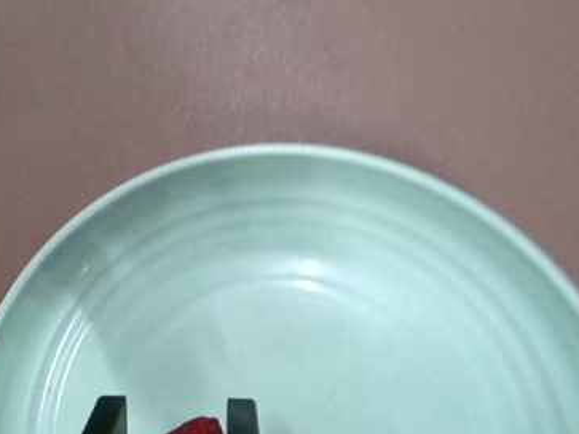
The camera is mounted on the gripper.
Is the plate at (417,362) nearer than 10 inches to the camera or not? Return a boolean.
True
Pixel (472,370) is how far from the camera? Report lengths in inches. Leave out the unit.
7.6
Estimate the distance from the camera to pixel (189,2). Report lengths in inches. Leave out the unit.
8.4
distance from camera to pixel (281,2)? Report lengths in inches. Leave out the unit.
8.3
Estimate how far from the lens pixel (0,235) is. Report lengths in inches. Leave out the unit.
8.4
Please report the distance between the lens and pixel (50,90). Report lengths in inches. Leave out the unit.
8.5
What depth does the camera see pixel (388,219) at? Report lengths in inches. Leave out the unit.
7.6
